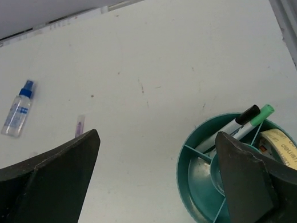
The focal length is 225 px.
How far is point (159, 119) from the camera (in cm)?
41.4
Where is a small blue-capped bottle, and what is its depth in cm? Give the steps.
Pixel: (18, 111)
Edge pixels: (9, 135), (31, 80)
Apparent span = sqrt((31 - 9)^2 + (135 - 80)^2) = 59 px
True span: about 12.8 cm
Distance from the camera = focal length * true span / apparent span = 225 * 12.8 / 59 = 48.8 cm
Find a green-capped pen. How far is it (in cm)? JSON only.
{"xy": [256, 121], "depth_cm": 26.6}
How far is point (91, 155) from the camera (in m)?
0.138
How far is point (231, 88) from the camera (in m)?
0.398
